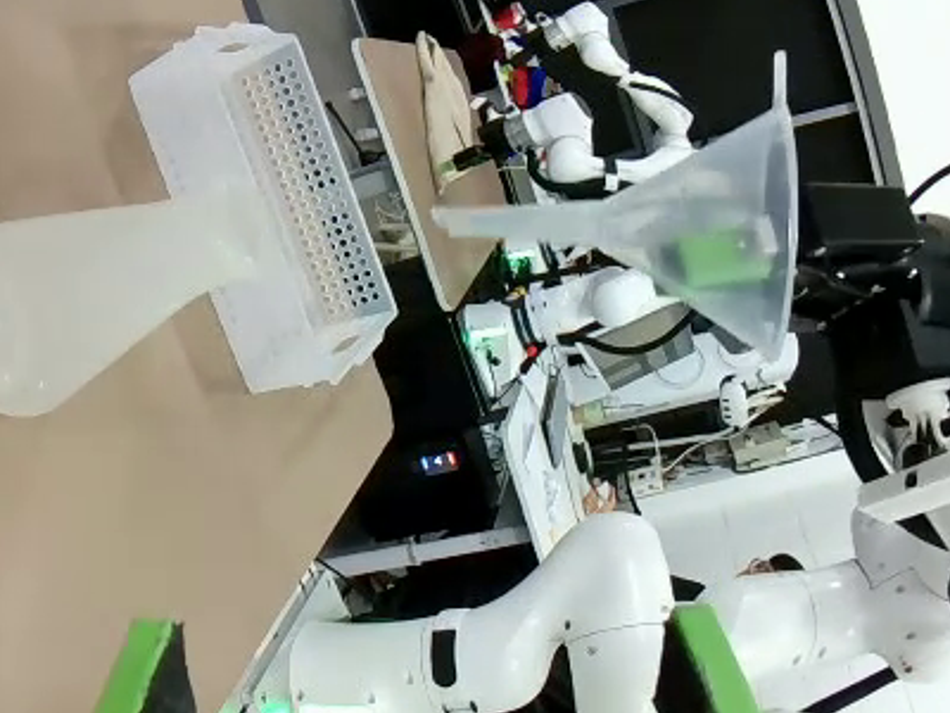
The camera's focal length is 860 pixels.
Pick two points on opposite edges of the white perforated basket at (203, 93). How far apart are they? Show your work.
Physical size: about 29.3 cm
Edge pixels: (200, 29), (335, 382)
Apparent size = sqrt((335 - 200)^2 + (382 - 29)^2) = 378 px
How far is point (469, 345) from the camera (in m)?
1.855
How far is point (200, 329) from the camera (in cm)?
62.0
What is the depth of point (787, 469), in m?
4.379
